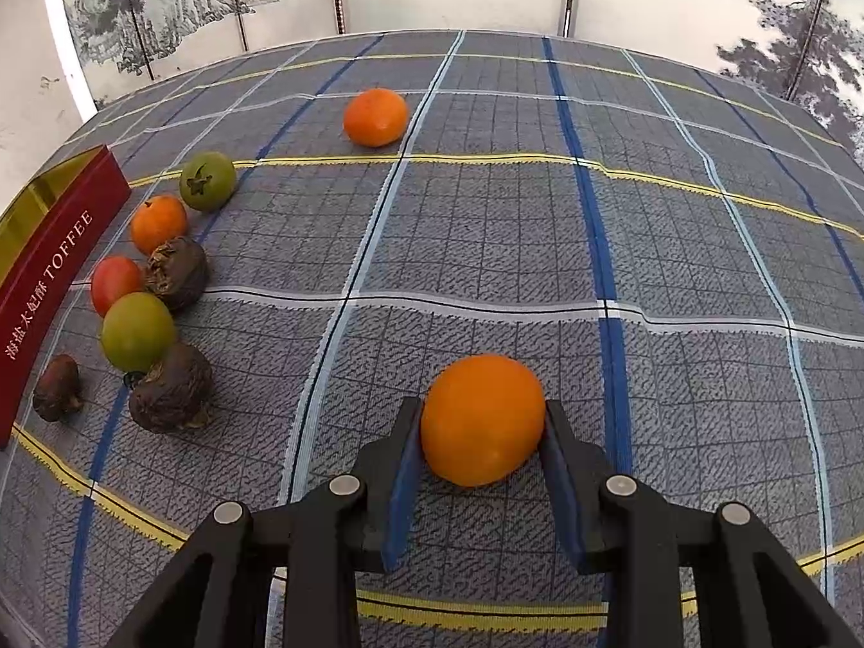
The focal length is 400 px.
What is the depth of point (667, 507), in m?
0.065
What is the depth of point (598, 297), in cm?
15.8
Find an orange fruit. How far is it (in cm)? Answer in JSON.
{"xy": [481, 426], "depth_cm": 9.9}
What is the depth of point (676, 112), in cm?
29.2
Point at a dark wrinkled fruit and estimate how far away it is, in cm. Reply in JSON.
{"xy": [170, 397], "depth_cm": 10.0}
